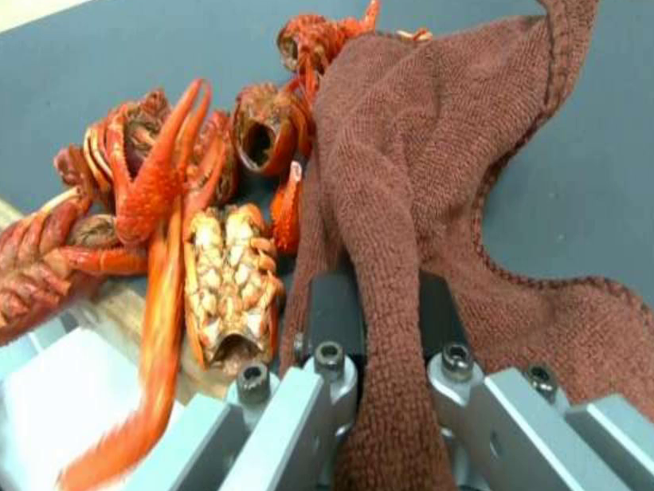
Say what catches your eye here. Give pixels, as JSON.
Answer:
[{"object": "rust-red towel", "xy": [424, 155]}]

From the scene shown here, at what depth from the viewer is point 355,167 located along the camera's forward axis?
135 millimetres

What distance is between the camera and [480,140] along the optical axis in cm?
15.7

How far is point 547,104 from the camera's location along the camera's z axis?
0.154 metres

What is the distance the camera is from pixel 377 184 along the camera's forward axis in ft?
0.425

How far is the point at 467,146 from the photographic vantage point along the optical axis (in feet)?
0.513

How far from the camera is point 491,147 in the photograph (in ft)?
0.520

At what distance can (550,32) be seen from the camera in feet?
0.501
